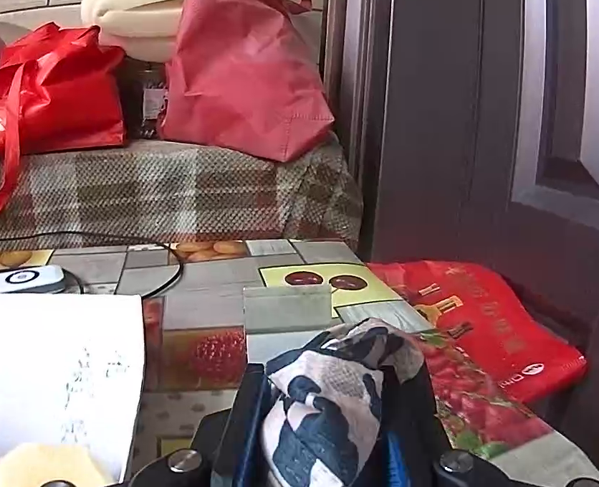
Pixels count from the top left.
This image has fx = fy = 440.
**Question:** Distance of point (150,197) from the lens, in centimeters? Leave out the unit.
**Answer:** 63.2

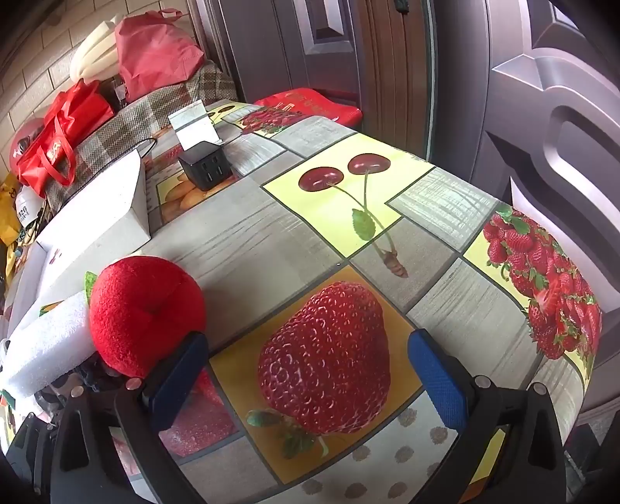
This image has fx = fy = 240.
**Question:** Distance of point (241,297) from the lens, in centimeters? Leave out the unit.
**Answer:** 14.1

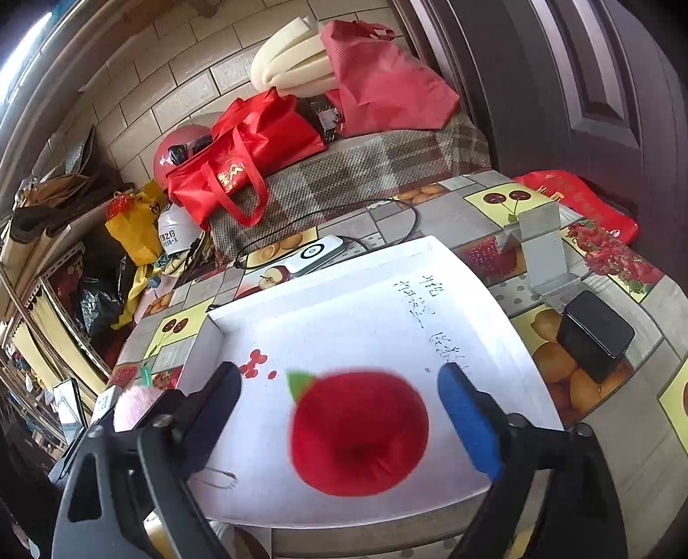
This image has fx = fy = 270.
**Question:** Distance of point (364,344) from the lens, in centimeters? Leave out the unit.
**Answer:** 24.3

